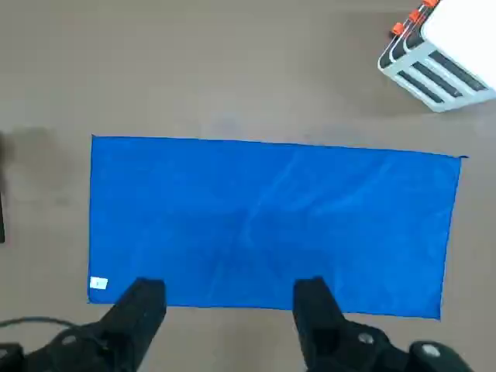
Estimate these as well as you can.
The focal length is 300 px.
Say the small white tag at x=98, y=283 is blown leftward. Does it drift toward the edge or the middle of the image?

the edge

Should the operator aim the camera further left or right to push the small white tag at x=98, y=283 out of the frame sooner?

right

